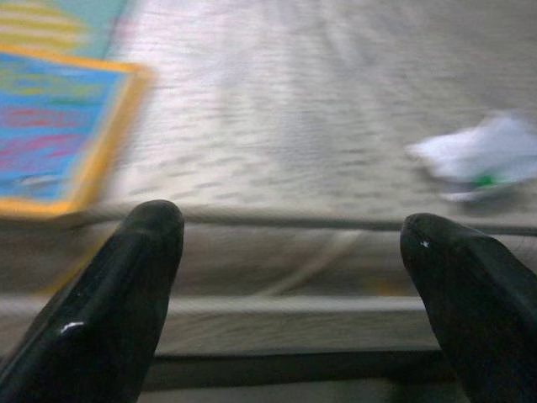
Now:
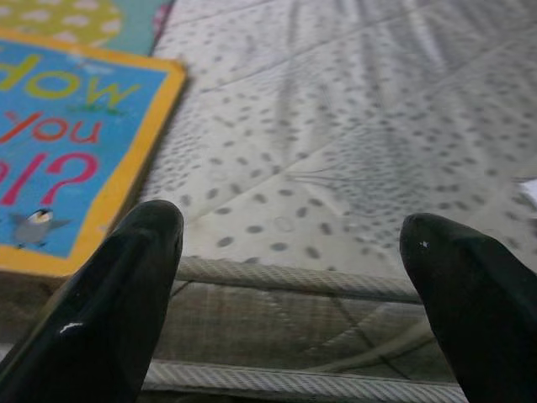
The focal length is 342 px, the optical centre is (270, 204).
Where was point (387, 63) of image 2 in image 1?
[306, 63]
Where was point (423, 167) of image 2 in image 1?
[336, 137]
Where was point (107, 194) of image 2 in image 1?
[89, 163]
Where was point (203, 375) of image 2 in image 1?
[176, 306]
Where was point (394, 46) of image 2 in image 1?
[312, 49]
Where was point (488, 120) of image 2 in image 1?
[386, 103]
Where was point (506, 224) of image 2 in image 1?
[396, 173]
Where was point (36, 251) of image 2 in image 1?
[39, 203]
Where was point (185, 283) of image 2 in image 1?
hidden
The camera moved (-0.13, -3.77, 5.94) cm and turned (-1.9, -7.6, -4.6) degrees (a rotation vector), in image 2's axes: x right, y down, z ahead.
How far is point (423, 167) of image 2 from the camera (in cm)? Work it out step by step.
In image 1: (336, 137)
Lens distortion: small
With the camera's turn undone = (336, 137) rotated by (1.9, 7.6, 4.6) degrees = (391, 130)
Shift in y = 130 - 167 = -37 px
Pixels from centre = 130 - 204 = -74 px
Depth = (focal length * move down - pixels from centre * move ahead) / shift = (342 * (-3.77) - (-74) * 5.94) / (-37) = (-1289.34 - (-439.56)) / (-37) = -849.78 / (-37) = 23.0 cm
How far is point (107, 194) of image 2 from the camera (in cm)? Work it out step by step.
In image 1: (89, 163)
Lens distortion: small
With the camera's turn undone = (89, 163) rotated by (1.9, 7.6, 4.6) degrees = (147, 142)
Shift in y = 142 - 194 = -52 px
Pixels from centre = 142 - 204 = -62 px
Depth = (focal length * move down - pixels from centre * move ahead) / shift = (342 * (-3.77) - (-62) * 5.94) / (-52) = (-1289.34 - (-368.28)) / (-52) = -921.06 / (-52) = 17.7 cm
